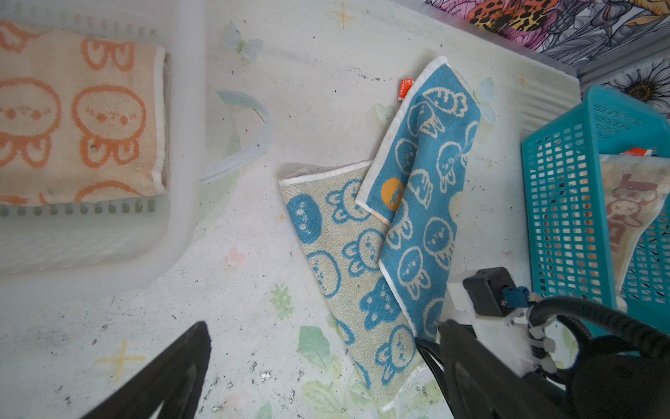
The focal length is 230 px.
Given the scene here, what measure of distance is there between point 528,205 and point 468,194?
0.430ft

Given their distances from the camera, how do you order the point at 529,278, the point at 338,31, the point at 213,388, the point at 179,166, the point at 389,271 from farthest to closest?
the point at 529,278
the point at 338,31
the point at 389,271
the point at 213,388
the point at 179,166

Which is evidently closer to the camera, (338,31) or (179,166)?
(179,166)

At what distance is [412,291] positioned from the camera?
0.301m

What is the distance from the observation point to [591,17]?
1.413ft

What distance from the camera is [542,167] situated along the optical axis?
385 millimetres

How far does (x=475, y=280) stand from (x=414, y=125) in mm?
202

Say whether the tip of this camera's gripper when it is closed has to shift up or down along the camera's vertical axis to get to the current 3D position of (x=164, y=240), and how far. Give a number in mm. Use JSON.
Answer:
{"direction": "up", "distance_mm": 31}

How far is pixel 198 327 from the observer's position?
8.9cm

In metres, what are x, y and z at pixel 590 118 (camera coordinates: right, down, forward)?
(0.353, -0.104, 0.314)

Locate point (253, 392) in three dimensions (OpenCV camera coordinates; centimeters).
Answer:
(-7.3, 17.6, 23.3)

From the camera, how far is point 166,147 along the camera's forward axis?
7.74 inches

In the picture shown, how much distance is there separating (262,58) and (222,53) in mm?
43

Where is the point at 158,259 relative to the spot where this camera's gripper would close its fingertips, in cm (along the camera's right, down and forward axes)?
(-9.3, -2.1, 3.7)

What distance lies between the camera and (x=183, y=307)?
0.221m

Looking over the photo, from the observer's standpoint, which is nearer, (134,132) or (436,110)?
(134,132)

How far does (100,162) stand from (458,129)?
1.321 feet

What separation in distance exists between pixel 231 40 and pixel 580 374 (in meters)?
0.388

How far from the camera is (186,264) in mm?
225

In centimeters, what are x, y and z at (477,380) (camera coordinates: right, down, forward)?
(4.8, 5.3, 7.5)

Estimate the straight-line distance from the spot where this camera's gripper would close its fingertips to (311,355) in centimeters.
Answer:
19.5

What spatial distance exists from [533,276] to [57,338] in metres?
0.596

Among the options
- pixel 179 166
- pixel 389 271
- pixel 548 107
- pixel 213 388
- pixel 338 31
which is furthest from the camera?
pixel 548 107

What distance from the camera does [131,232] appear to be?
0.687ft

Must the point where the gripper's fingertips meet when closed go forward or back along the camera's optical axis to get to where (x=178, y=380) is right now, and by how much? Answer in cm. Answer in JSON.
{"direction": "back", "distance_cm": 1.8}

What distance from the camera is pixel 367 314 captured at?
0.285 metres
